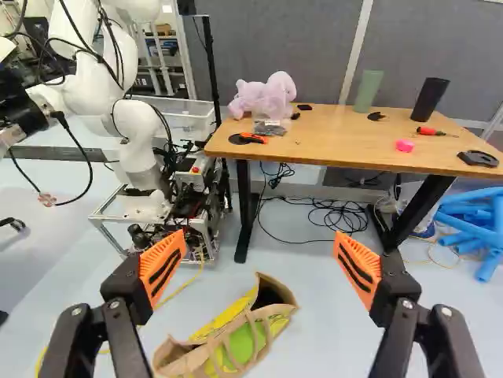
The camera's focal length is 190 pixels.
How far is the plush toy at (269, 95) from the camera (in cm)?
85.0
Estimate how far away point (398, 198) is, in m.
1.189
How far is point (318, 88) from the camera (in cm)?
108.8
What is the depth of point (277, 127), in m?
0.732
